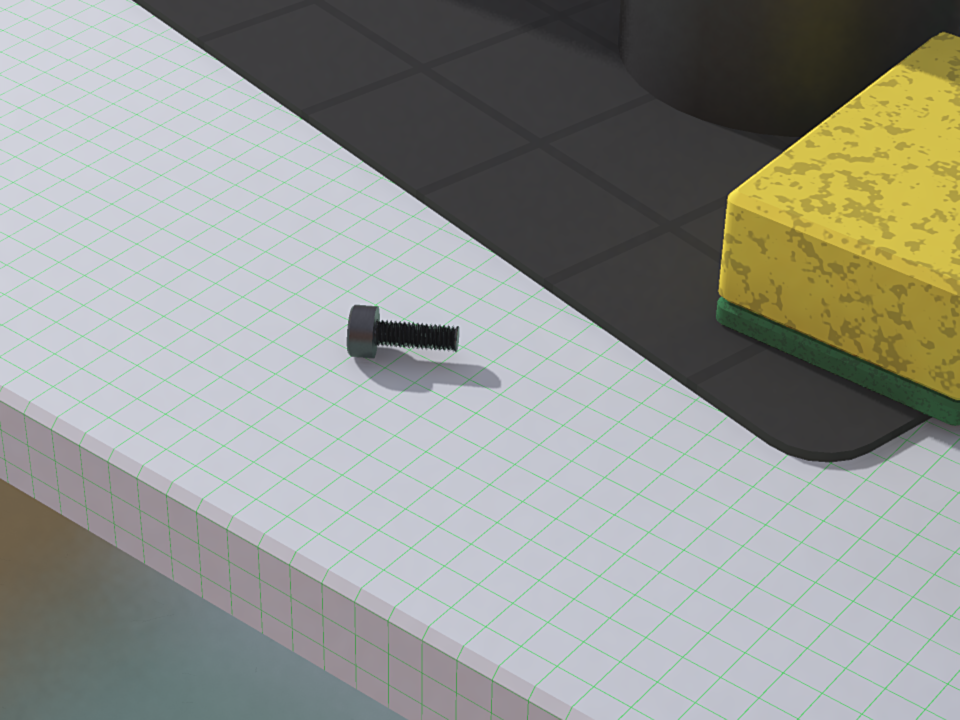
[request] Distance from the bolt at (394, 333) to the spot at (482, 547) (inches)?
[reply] About 2.5 in.
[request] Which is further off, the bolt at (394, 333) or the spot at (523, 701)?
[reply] The bolt at (394, 333).
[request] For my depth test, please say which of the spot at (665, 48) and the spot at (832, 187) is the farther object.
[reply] The spot at (665, 48).
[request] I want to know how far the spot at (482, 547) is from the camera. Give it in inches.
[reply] About 17.7 in.
